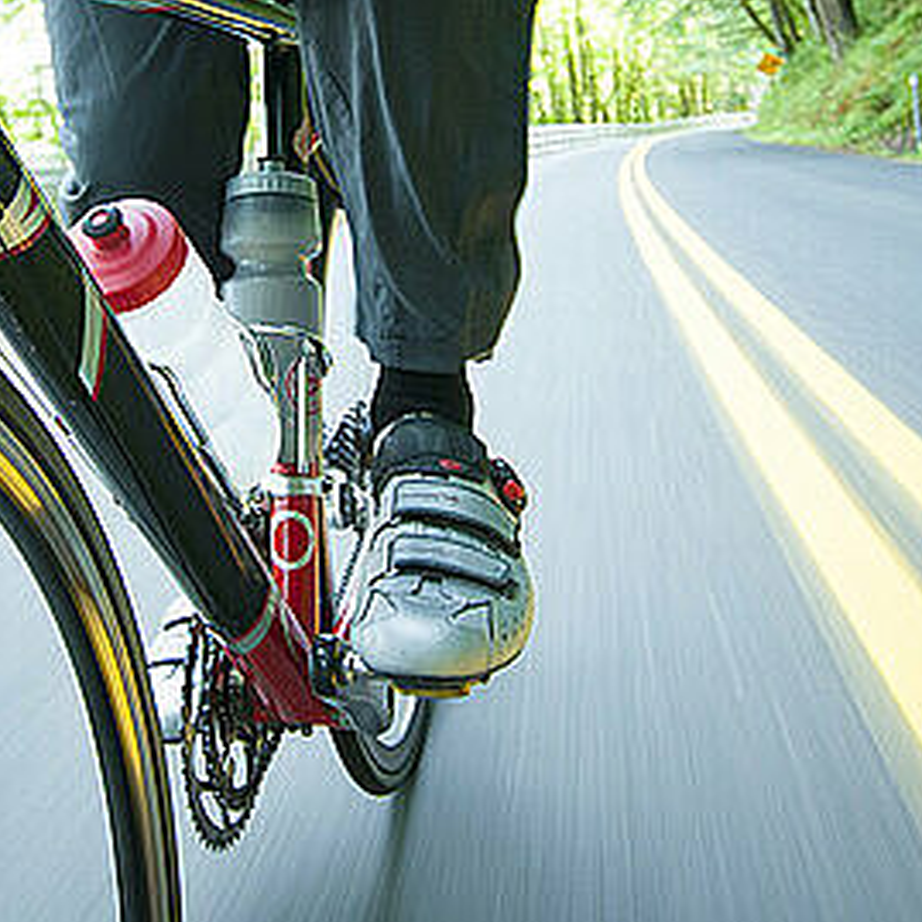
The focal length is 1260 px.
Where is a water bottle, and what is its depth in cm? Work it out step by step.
Location: (179, 327)
Opposite edges: (104, 203), (265, 471)
Size in the image = √((265 − 104)² + (471 − 203)²) = 313 px
Real size ≈ 19.3 cm
Distance from the camera = focal length × real size / size in the image = 1260 × 19.3 / 313 = 77.7 cm
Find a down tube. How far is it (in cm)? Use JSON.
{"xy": [107, 389], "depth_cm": 62.9}
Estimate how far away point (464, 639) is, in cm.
81.0
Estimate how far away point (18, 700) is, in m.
1.02
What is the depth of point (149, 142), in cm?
91.3
